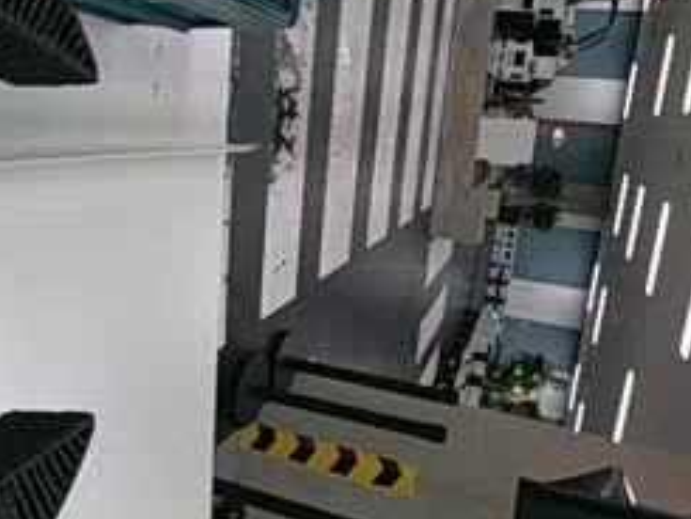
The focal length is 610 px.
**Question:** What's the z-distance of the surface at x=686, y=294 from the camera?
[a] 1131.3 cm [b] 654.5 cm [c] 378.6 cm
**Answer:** [b] 654.5 cm

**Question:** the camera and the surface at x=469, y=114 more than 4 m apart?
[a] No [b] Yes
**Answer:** [b] Yes

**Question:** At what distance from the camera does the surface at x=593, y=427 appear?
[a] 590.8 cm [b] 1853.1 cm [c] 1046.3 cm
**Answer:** [c] 1046.3 cm

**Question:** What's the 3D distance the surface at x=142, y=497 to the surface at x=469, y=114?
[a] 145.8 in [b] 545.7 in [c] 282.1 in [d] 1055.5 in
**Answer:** [c] 282.1 in

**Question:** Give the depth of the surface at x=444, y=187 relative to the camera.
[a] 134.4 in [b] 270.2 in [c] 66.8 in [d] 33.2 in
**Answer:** [b] 270.2 in

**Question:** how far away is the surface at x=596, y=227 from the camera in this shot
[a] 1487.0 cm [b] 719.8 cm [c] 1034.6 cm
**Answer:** [a] 1487.0 cm

